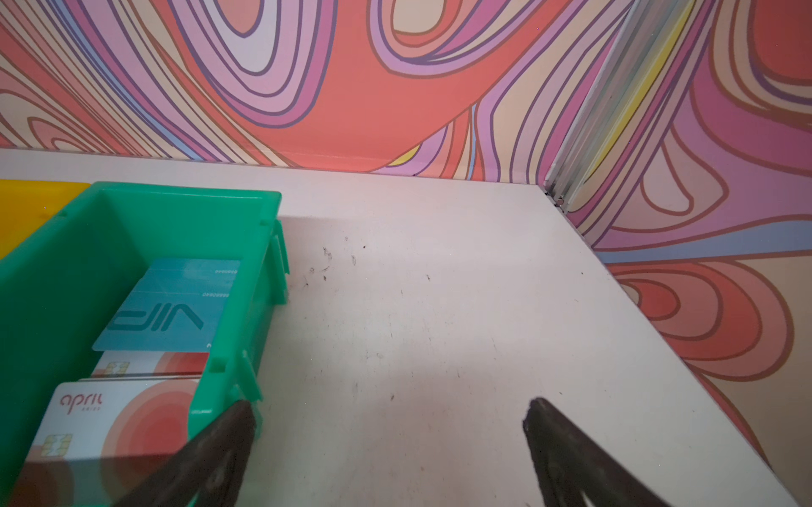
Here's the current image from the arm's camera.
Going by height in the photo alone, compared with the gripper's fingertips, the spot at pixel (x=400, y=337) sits higher.
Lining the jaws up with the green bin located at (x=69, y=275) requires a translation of 0.179 m left and 0.005 m up.
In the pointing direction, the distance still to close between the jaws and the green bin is 0.078 m.
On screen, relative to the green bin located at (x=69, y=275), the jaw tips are lower.
